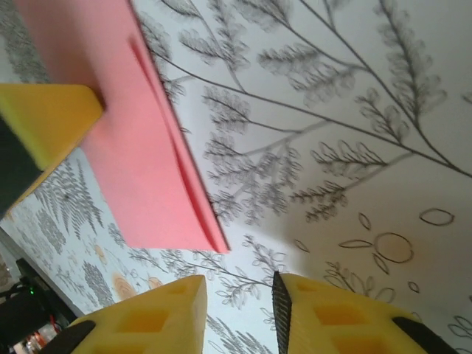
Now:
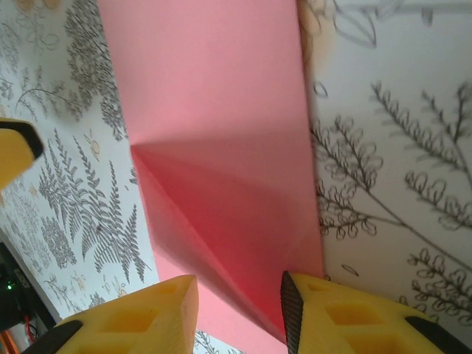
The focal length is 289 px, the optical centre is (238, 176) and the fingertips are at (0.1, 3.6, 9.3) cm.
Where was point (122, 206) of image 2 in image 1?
[72, 166]
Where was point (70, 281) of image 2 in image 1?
[68, 262]
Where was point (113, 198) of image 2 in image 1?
[65, 162]
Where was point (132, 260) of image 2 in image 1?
[92, 212]
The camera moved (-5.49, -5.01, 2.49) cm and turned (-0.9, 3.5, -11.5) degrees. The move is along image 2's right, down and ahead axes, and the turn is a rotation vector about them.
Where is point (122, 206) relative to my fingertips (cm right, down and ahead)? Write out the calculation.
In image 1: (72, 166)
Lens distortion: small
With the camera's turn undone = (72, 166) rotated by (0.9, -3.5, 11.5) degrees = (54, 125)
Shift in y = 125 - 206 = -81 px
Pixels from centre = 125 - 176 = -51 px
Depth = (focal length × move down - pixels from centre × move ahead) / shift = (289 × (-5.01) - (-51) × 2.49) / (-81) = (-1447.89 - (-126.99)) / (-81) = -1320.9 / (-81) = 16.3 cm
Right of the camera = (x - centre x) × depth / focal length = (122 - 238) × 16.3 / 289 = -6.5 cm
Down from the camera = (y - centre y) × depth / focal length = (206 - 176) × 16.3 / 289 = 1.7 cm
Offset = (right, down, depth) - fingertips = (-6.5, 1.7, 16.3) - (0.1, 3.6, 9.3) = (-6.6, -1.9, 7.0) cm
Would the fingertips close on that exact spot? no
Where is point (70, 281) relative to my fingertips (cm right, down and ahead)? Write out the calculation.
In image 1: (68, 262)
Lens distortion: small
With the camera's turn undone = (68, 262) rotated by (0.9, -3.5, 11.5) degrees = (30, 222)
Shift in y = 222 - 281 = -59 px
Pixels from centre = 222 - 176 = 46 px
Depth = (focal length × move down - pixels from centre × move ahead) / shift = (289 × (-5.01) - 46 × 2.49) / (-59) = (-1447.89 - 114.54) / (-59) = -1562.43 / (-59) = 26.5 cm
Right of the camera ≈ -15.6 cm
Down from the camera ≈ 9.7 cm
Offset = (right, down, depth) - fingertips = (-15.6, 9.7, 26.5) - (0.1, 3.6, 9.3) = (-15.7, 6.1, 17.2) cm
Would the fingertips close on that exact spot? no
